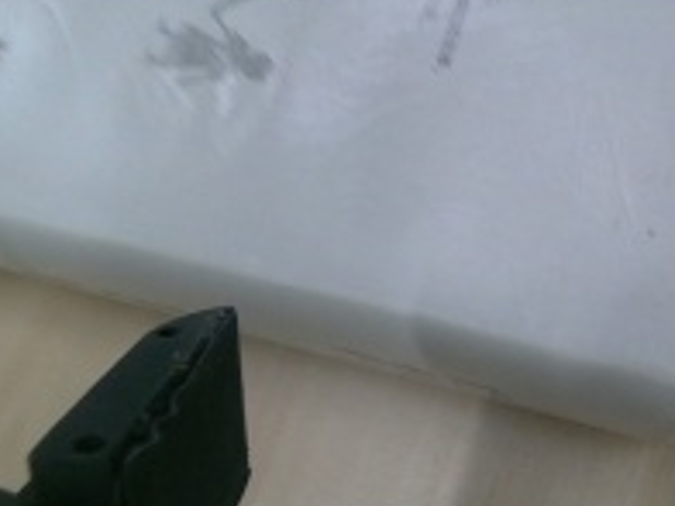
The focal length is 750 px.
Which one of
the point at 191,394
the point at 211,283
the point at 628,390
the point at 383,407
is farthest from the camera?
the point at 383,407

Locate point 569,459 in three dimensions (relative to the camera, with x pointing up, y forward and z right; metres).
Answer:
(-0.046, 0.161, 0.052)

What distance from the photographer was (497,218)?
0.142 metres

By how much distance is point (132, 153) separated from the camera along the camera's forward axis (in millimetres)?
169

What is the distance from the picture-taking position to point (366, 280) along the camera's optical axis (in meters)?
0.145

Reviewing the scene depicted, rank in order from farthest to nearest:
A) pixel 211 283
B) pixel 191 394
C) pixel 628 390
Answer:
pixel 211 283 → pixel 628 390 → pixel 191 394

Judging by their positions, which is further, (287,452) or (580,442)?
(287,452)

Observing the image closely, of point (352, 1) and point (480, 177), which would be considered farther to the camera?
point (352, 1)

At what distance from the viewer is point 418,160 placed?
0.150 meters

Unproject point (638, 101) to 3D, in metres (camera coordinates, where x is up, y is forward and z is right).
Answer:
(0.029, 0.142, 0.059)

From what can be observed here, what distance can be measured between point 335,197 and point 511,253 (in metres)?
0.037

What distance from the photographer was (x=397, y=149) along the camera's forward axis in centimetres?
15.2

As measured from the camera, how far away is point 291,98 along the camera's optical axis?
162 millimetres

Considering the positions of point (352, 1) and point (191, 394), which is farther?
point (352, 1)

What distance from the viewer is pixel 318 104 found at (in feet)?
0.525

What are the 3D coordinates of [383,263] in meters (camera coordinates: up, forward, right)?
(-0.002, 0.145, 0.009)

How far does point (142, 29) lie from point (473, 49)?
7.5 cm

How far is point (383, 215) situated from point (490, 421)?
58 millimetres

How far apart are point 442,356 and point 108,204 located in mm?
79

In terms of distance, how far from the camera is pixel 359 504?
172mm

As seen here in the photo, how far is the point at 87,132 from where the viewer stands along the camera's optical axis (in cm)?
17.3

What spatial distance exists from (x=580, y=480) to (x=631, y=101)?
0.082 meters

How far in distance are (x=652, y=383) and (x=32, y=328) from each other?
0.557 ft
